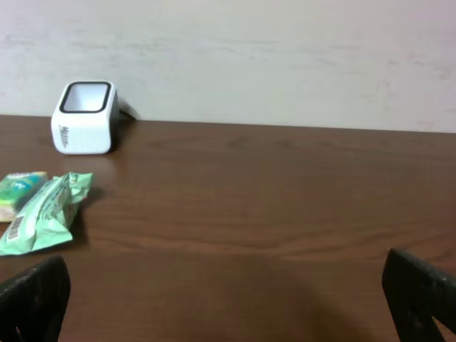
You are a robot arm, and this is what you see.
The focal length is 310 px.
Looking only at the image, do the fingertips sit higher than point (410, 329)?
yes
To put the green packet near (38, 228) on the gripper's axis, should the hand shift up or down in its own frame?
down
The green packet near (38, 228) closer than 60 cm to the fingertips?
yes
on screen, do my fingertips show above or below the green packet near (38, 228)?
below
